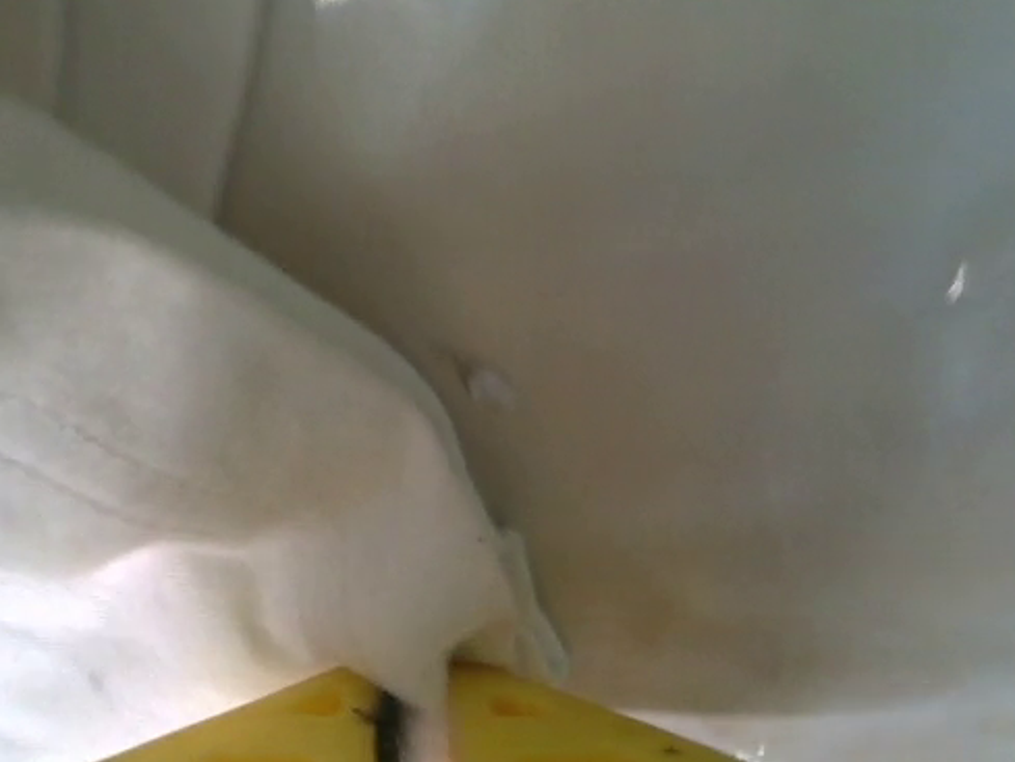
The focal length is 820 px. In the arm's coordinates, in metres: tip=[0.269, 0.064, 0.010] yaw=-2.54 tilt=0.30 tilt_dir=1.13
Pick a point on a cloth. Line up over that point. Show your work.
Cloth: pixel (94, 486)
Where the gripper would land: (427, 680)
Offset right in the picture ≈ -0.036 m
Offset up in the picture ≈ 0.024 m
Picture right, in the arm's axes = (cos(yaw), sin(yaw)) = (cos(-2.54), sin(-2.54)) = (-0.824, -0.566)
Picture up, in the arm's axes = (-sin(yaw), cos(yaw)) = (0.566, -0.824)
Move = offset right × picture right + offset up × picture up = -0.036 × (-0.824, -0.566) + 0.024 × (0.566, -0.824) = (0.043, 0.001) m
Goal = tip + move = (0.269, 0.064) + (0.043, 0.001) = (0.312, 0.065) m
Length of the move = √(0.043² + 0.001²) = 0.043 m
Already lined up (within 0.02 m)? 0.043 ≥ 0.02, so no
